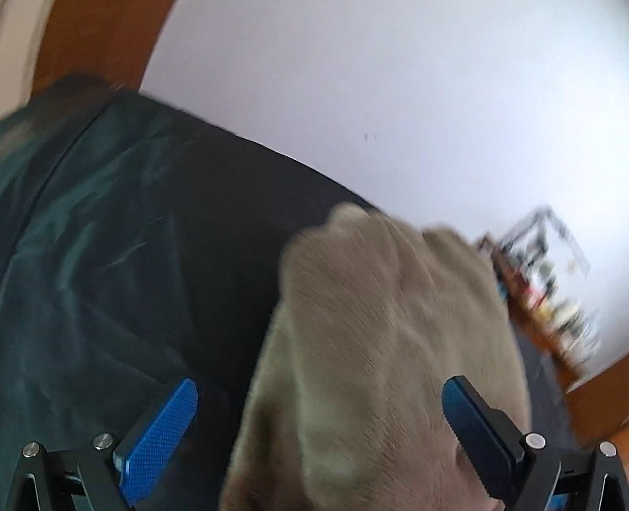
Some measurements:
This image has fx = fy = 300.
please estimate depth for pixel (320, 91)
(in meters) about 1.36 m
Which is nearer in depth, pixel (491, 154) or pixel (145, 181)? pixel (145, 181)
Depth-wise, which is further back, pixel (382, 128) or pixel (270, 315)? pixel (382, 128)
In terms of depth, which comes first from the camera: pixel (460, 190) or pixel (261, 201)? pixel (261, 201)
